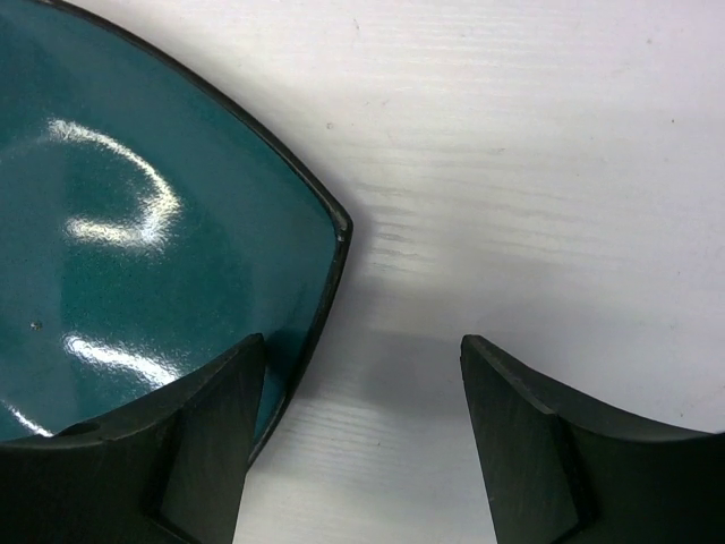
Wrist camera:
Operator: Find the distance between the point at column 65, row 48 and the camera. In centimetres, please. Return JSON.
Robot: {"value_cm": 14.8}
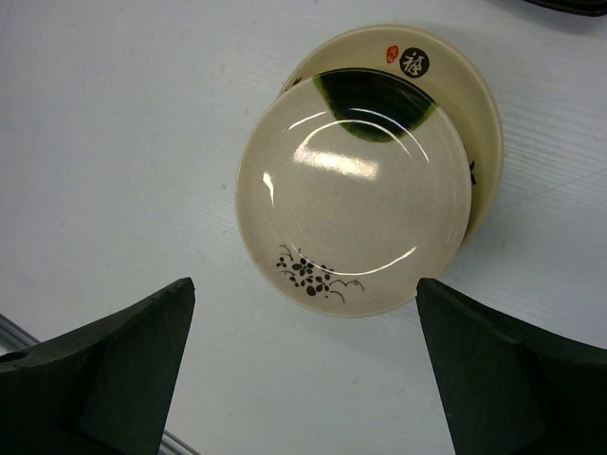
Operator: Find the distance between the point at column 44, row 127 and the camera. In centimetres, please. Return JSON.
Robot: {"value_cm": 39.6}
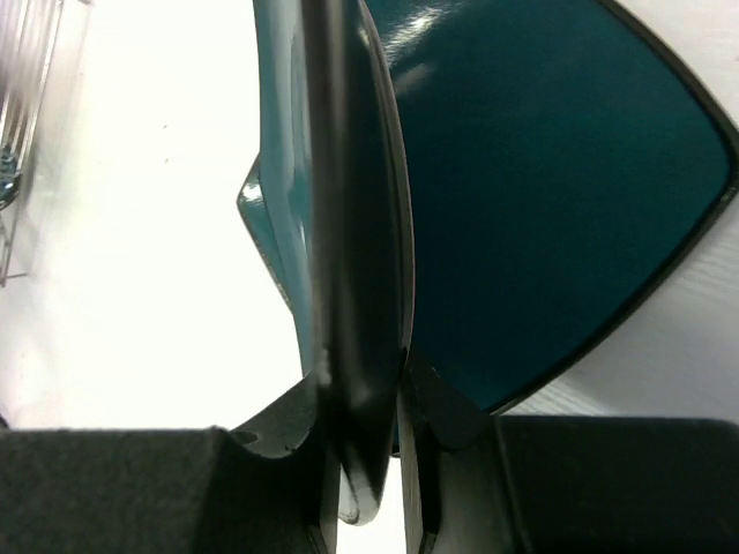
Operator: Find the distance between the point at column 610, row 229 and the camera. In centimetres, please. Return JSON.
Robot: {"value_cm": 14.9}
